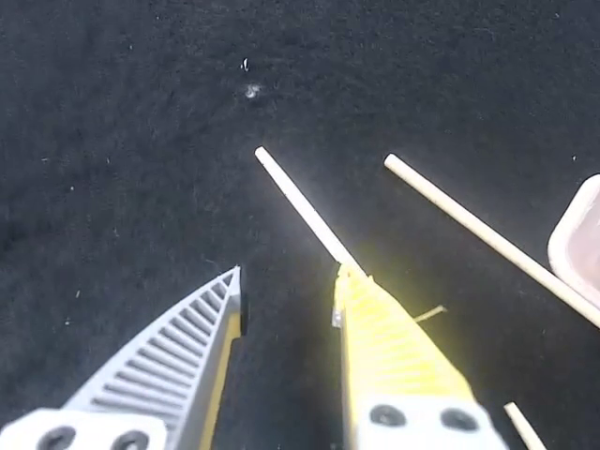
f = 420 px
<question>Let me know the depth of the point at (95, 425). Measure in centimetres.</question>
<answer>Approx. 7.0 centimetres.</answer>
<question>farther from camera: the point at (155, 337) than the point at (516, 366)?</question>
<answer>No.</answer>
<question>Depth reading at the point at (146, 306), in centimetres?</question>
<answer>Approx. 18.3 centimetres.</answer>
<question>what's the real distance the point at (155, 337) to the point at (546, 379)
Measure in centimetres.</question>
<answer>Approx. 16.0 centimetres.</answer>
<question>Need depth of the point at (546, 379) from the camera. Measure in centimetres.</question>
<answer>Approx. 17.5 centimetres.</answer>
